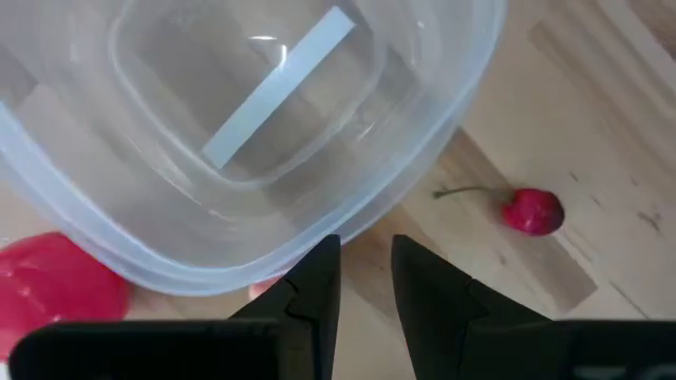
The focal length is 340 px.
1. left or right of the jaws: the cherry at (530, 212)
right
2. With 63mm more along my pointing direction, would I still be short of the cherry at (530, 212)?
no
